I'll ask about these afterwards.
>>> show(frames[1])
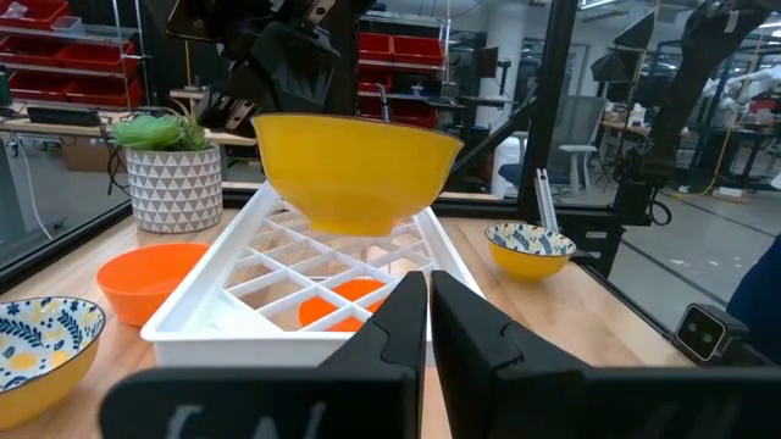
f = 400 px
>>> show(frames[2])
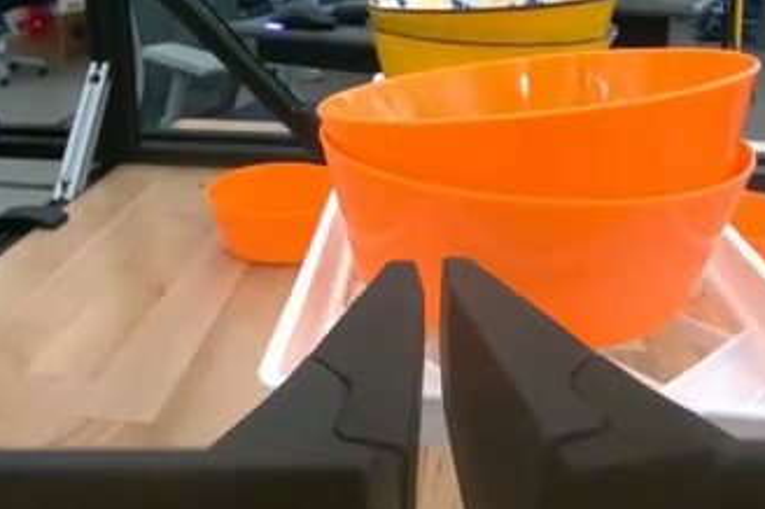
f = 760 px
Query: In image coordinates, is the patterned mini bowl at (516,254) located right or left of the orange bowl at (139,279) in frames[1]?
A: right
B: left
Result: A
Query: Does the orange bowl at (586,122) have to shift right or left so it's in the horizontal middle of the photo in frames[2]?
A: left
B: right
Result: A
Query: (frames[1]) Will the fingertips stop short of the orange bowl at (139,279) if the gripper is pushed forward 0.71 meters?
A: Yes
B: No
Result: B
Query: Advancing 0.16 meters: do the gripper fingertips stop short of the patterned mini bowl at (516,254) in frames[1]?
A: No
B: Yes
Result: B
